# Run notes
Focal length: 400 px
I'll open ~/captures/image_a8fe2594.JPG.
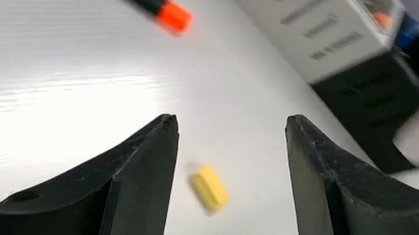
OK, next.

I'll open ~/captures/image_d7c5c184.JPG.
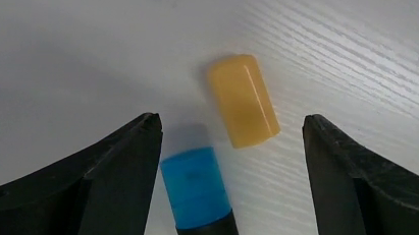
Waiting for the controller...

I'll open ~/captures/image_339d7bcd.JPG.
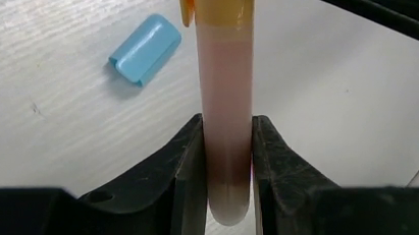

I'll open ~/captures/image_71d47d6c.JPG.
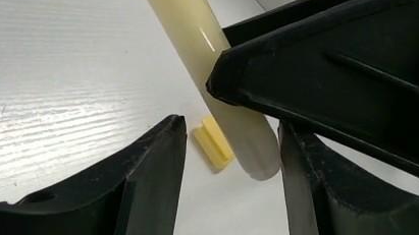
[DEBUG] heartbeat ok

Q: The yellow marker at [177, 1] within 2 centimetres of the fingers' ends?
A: No.
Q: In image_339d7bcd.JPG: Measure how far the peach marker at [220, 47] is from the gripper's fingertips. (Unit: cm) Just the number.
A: 6
